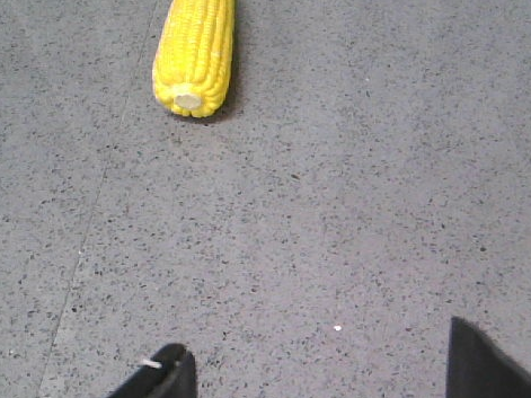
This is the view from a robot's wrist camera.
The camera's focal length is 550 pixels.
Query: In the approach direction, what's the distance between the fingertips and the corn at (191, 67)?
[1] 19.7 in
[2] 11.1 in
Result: 2
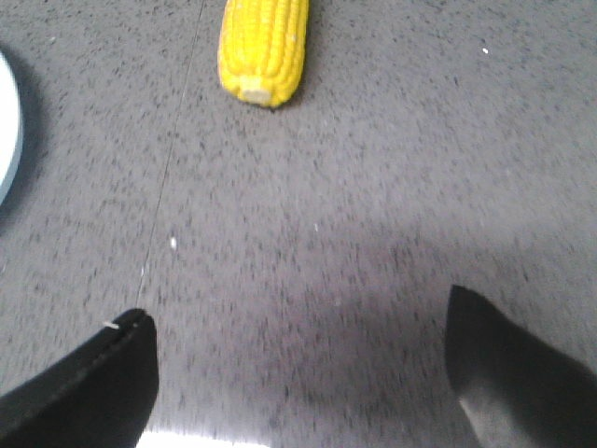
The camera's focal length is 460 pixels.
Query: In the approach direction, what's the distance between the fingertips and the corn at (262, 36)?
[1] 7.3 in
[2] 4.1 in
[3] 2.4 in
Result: 1
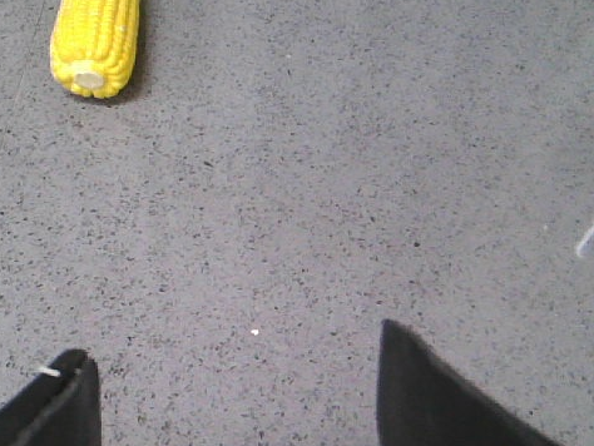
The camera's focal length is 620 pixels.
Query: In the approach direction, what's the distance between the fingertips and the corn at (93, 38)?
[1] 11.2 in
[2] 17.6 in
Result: 1
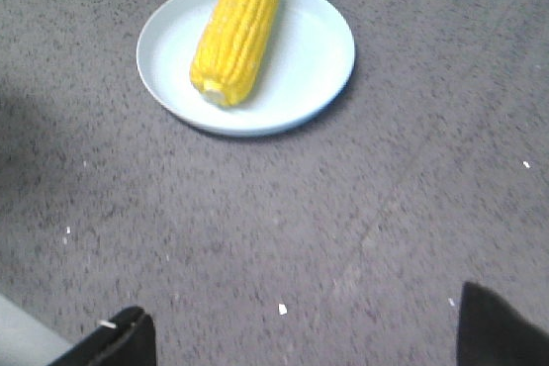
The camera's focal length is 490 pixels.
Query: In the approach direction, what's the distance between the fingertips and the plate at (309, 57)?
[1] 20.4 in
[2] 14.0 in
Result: 2
